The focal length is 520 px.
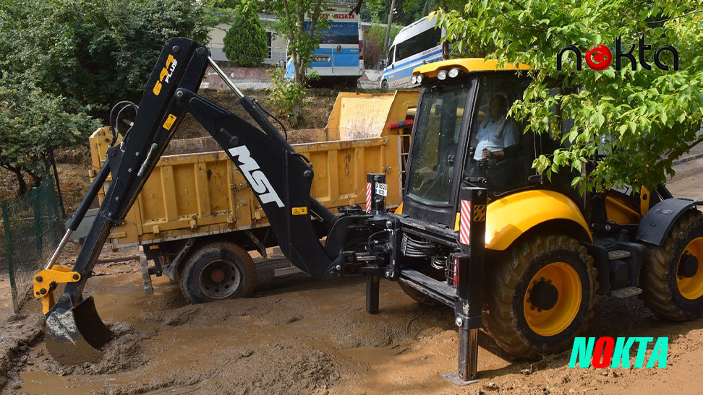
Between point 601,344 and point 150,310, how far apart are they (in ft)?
15.6

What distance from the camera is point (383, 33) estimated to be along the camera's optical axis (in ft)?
104

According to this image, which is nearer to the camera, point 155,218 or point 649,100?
point 649,100

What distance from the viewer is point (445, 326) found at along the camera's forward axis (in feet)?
16.9

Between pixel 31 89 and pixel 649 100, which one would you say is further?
pixel 31 89

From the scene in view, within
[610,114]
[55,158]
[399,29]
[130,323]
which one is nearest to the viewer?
[610,114]

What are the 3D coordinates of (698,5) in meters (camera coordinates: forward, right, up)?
(3.82, 2.54, 1.41)

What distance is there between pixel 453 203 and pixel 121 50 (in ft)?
34.3

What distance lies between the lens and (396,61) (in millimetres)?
19473

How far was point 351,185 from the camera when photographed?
6.85m

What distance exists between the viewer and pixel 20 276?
6.27 meters

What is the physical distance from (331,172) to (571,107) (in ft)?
11.2

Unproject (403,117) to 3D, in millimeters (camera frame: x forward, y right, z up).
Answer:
(7365, 745, 1140)

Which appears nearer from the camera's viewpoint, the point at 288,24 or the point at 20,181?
the point at 20,181

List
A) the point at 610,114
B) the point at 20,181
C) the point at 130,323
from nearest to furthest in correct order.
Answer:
the point at 610,114 < the point at 130,323 < the point at 20,181

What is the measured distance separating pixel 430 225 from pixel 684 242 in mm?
2532

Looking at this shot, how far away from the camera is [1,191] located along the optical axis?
377 inches

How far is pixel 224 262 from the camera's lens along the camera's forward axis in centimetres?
610

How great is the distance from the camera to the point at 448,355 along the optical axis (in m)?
4.56

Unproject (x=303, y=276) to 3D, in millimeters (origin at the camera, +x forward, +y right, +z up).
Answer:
(7100, -661, -1093)

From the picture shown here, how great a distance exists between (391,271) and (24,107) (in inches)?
299

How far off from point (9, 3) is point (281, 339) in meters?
11.9

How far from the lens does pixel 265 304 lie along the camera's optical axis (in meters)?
5.80
